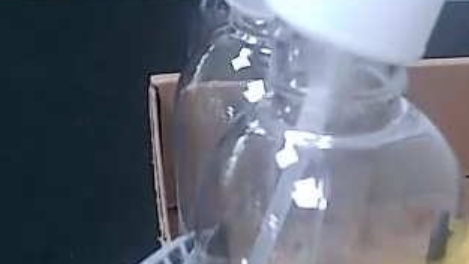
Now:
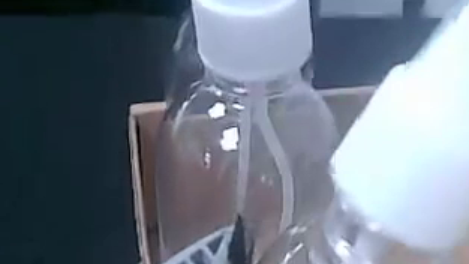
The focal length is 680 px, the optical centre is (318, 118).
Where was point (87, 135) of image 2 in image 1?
[101, 117]
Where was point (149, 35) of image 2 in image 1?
[166, 19]
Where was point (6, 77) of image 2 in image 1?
[19, 58]
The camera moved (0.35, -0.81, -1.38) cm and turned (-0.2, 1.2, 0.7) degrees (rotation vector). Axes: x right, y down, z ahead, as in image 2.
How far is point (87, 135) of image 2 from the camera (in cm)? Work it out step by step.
Same point in image 1: (101, 117)
Lens distortion: small
Without the rotation = (101, 117) rotated by (0.2, -1.2, -0.7) degrees = (85, 117)
Parallax in y = 117 − 135 = -18 px
Pixels from centre = 117 − 118 = -1 px
Depth = (focal length × move down − pixels from centre × move ahead) / parallax = (680 × (-0.81) − (-1) × (-1.38)) / (-18) = (-550.8 − 1.38) / (-18) = -552.18 / (-18) = 30.7 cm
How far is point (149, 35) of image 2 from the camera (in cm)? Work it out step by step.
Same point in image 1: (166, 19)
Lens distortion: small
Without the rotation = (166, 19) rotated by (0.2, -1.2, -0.7) degrees = (150, 18)
Parallax in y = 18 − 35 = -17 px
Pixels from centre = 18 − 118 = -100 px
Depth = (focal length × move down − pixels from centre × move ahead) / parallax = (680 × (-0.81) − (-100) × (-1.38)) / (-17) = (-550.8 − 138) / (-17) = -688.8 / (-17) = 40.5 cm
